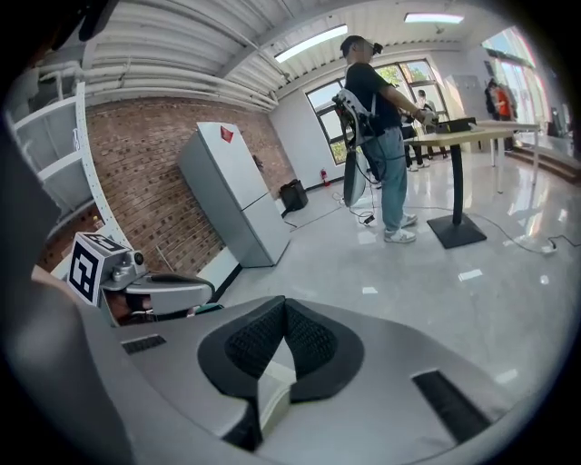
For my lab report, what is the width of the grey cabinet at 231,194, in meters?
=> roughly 0.716 m
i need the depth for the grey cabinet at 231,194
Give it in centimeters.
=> Roughly 107.1 cm from the viewpoint.
